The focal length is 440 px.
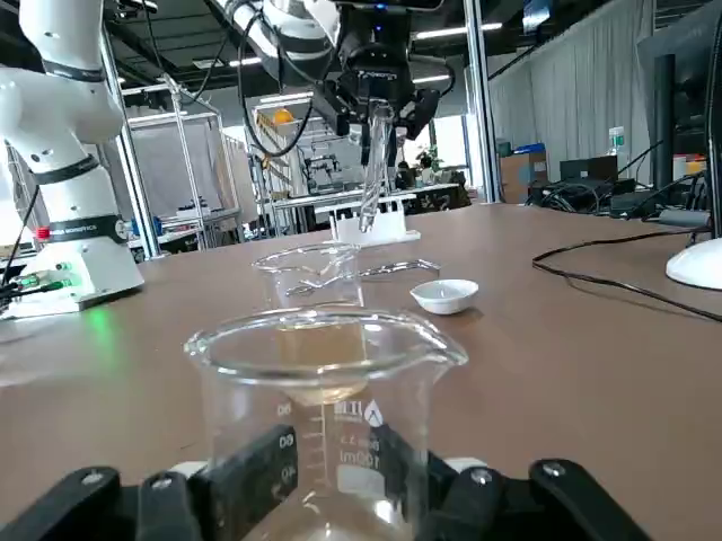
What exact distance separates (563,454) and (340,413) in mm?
156

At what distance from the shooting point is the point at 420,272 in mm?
641

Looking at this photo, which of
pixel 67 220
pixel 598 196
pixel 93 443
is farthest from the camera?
pixel 598 196

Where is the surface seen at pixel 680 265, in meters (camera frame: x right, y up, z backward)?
(0.325, 0.007, -0.442)

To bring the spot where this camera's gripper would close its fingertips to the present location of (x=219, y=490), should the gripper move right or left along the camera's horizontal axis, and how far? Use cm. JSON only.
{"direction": "left", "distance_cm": 2.6}

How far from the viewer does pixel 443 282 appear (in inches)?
18.63

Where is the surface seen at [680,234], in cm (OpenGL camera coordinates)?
(46.4, 5.5, -63.1)

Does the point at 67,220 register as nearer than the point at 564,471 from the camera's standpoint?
No

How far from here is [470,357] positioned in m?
0.338

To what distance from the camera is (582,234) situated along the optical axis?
2.380 ft

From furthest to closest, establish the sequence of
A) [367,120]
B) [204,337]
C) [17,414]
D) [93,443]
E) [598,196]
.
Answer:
[598,196], [367,120], [17,414], [93,443], [204,337]

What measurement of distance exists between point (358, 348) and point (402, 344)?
0.75 inches

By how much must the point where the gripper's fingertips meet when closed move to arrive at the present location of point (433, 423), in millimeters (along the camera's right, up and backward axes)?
(51, -35, -102)

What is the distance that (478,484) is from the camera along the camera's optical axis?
10.0cm

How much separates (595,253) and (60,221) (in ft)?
2.810

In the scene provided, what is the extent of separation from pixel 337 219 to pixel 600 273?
58.3cm

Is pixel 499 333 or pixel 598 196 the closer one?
pixel 499 333

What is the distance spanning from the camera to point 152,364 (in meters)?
0.428

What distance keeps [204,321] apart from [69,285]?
1.211ft

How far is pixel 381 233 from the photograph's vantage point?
0.963 metres

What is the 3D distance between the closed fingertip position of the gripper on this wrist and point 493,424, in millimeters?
128

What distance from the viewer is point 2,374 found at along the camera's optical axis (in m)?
0.464

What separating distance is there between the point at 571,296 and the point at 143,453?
39.9cm

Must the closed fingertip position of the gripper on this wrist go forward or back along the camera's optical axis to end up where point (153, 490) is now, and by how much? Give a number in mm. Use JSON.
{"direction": "back", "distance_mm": 58}

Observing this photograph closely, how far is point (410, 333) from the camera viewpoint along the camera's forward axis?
0.493 ft

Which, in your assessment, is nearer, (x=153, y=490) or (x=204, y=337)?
(x=153, y=490)

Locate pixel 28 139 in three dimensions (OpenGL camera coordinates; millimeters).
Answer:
(-525, 210, -682)
